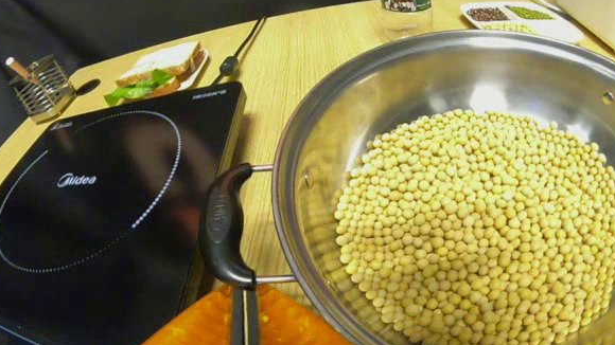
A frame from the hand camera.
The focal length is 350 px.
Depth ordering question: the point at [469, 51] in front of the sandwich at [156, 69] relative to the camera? yes
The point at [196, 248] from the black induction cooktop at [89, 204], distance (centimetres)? 10.4 centimetres or so.
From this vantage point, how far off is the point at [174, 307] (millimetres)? About 147 millimetres.
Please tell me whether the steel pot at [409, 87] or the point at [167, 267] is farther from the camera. It would be the steel pot at [409, 87].
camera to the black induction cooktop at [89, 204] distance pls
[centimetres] Somewhere near 21.0 centimetres.
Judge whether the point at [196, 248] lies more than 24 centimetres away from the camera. no
